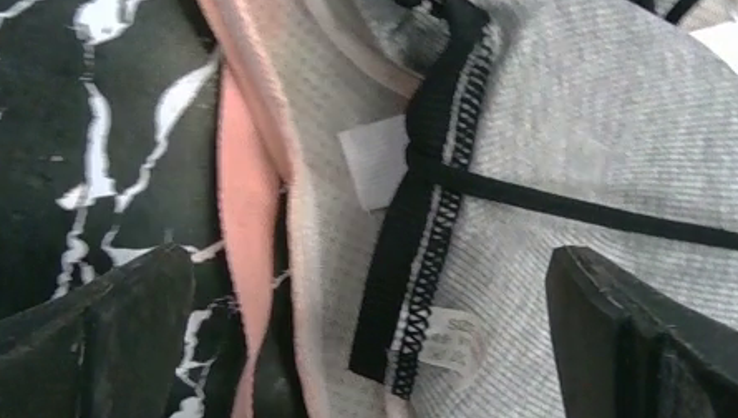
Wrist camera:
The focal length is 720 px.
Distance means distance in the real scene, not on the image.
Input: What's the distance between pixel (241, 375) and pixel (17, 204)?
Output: 7.2 centimeters
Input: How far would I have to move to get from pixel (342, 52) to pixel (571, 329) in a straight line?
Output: 9.0 centimeters
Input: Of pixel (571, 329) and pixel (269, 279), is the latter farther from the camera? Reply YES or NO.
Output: YES
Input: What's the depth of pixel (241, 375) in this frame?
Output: 19.9 centimeters
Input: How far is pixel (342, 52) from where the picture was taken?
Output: 18.0 centimeters
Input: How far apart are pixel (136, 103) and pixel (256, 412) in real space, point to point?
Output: 8.8 centimeters
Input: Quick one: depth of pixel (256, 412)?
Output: 20.0 centimeters
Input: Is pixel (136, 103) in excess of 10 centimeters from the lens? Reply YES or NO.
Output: YES
